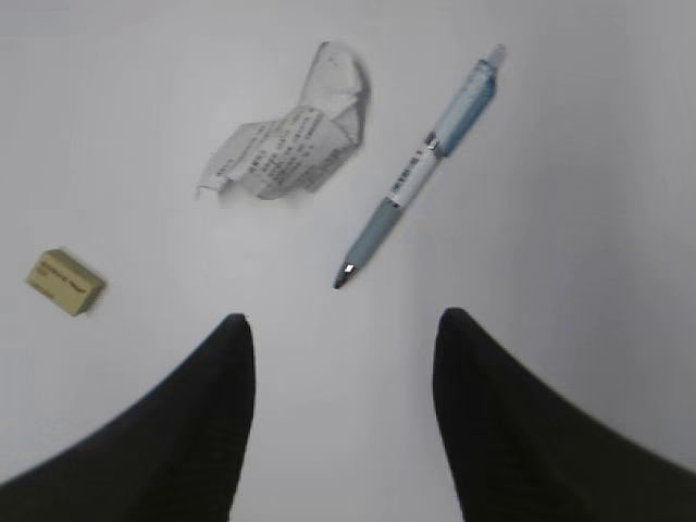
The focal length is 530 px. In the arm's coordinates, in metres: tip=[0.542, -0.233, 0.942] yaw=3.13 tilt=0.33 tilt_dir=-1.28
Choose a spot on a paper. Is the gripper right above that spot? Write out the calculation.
Paper: at (276, 157)
Going straight down, the gripper lands at: (369, 258)
Offset right in the image ≈ -0.040 m
Offset up in the image ≈ 0.050 m
Image right, in the arm's axes = (cos(yaw), sin(yaw)) = (cos(3.13), sin(3.13)) = (-1.000, 0.012)
Image up, in the arm's axes = (-sin(yaw), cos(yaw)) = (-0.012, -1.000)
Move = offset right · image right + offset up · image up = -0.040 · (-1.000, 0.012) + 0.050 · (-0.012, -1.000) = (0.039, -0.050) m
New position = tip + move = (0.542, -0.233) + (0.039, -0.050) = (0.581, -0.283) m
Length of the move = √(0.039² + (-0.050)²) = 0.063 m
Lined up (within 0.02 m)? 0.063 ≥ 0.02, so no
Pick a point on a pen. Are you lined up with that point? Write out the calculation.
Pen: at (472, 98)
Going straight down, the gripper lands at: (369, 258)
Offset right in the image ≈ 0.049 m
Offset up in the image ≈ 0.078 m
Image right, in the arm's axes = (cos(yaw), sin(yaw)) = (cos(3.13), sin(3.13)) = (-1.000, 0.012)
Image up, in the arm's axes = (-sin(yaw), cos(yaw)) = (-0.012, -1.000)
Move = offset right · image right + offset up · image up = 0.049 · (-1.000, 0.012) + 0.078 · (-0.012, -1.000) = (-0.050, -0.077) m
New position = tip + move = (0.542, -0.233) + (-0.050, -0.077) = (0.492, -0.310) m
Length of the move = √((-0.050)² + (-0.077)²) = 0.092 m
Lined up (within 0.02 m)? 0.092 ≥ 0.02, so no
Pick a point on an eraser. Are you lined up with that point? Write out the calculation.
Eraser: at (57, 274)
Going straight down, the gripper lands at: (369, 258)
Offset right in the image ≈ -0.160 m
Offset up in the image ≈ -0.008 m
Image right, in the arm's axes = (cos(yaw), sin(yaw)) = (cos(3.13), sin(3.13)) = (-1.000, 0.012)
Image up, in the arm's axes = (-sin(yaw), cos(yaw)) = (-0.012, -1.000)
Move = offset right · image right + offset up · image up = -0.160 · (-1.000, 0.012) + (-0.008) · (-0.012, -1.000) = (0.160, 0.006) m
New position = tip + move = (0.542, -0.233) + (0.160, 0.006) = (0.702, -0.227) m
Length of the move = √(0.160² + 0.006²) = 0.160 m
Lined up (within 0.02 m)? 0.160 ≥ 0.02, so no
